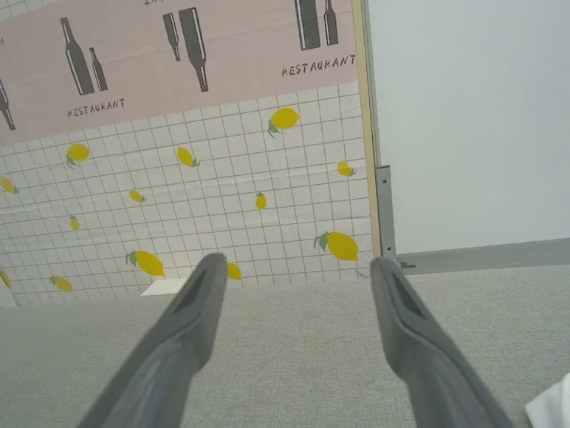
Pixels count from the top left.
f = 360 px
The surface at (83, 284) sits 119.5 cm from the camera.
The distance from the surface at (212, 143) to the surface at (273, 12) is 34.1 cm.
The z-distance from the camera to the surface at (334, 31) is 84.3 cm.
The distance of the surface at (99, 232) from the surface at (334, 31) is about 87.2 cm.
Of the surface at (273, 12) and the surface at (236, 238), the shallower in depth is the surface at (273, 12).
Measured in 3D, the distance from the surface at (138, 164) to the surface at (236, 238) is 34.1 cm.
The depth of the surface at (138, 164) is 101.9 cm.
